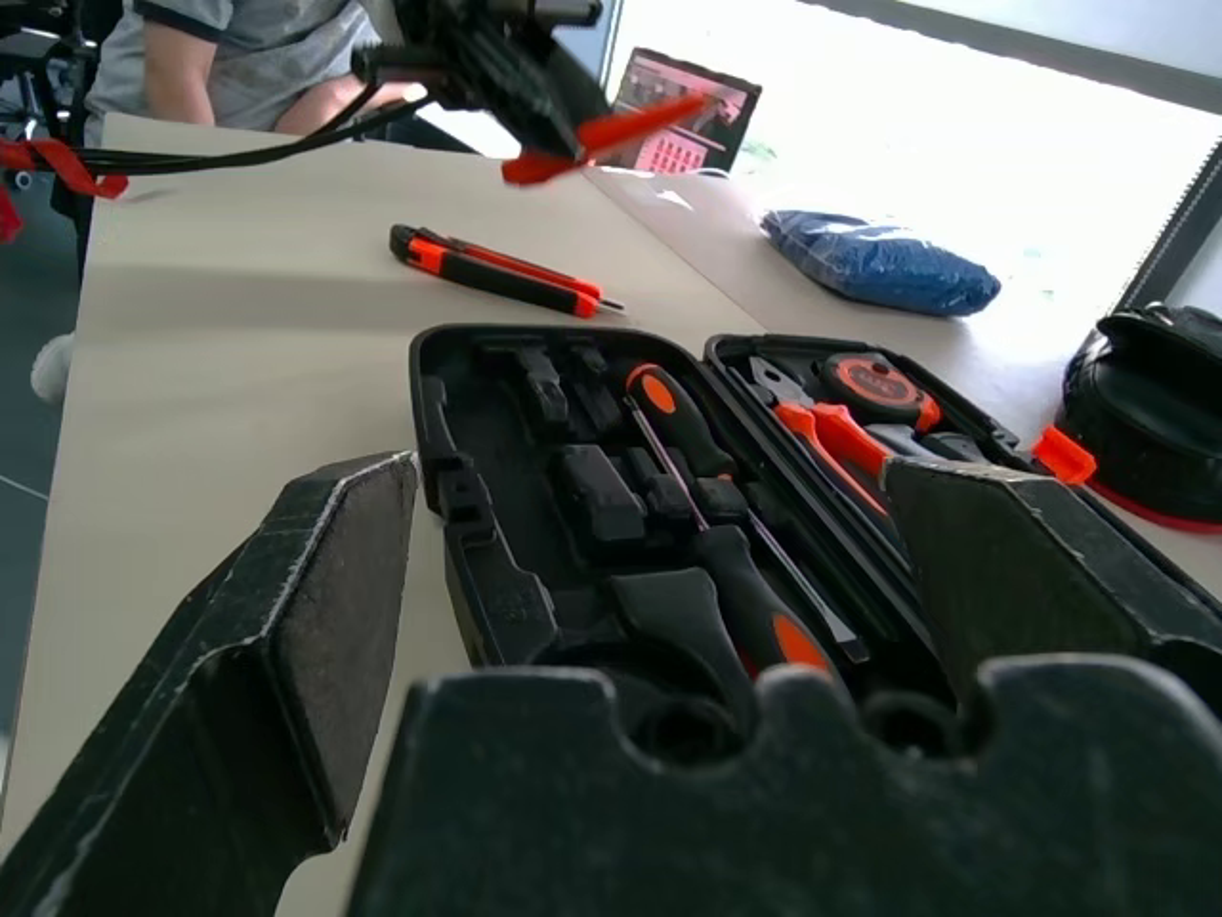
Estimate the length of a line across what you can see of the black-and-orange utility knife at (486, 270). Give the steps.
Physical size ~ 13.4 cm
Opposite edges: (390, 238), (600, 308)
Size in the image = sqrt((600 - 390)**2 + (308 - 238)**2) = 221 px
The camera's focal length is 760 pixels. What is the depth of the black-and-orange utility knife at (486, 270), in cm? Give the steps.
Distance from the camera = focal length * physical size / size in the image = 760 * 13.4 / 221 = 46.1 cm
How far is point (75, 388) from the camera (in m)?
0.298
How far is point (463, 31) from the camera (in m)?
0.289
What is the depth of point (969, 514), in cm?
8.1
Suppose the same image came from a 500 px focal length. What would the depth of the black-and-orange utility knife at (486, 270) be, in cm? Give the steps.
Distance from the camera = focal length * physical size / size in the image = 500 * 13.4 / 221 = 30.3 cm
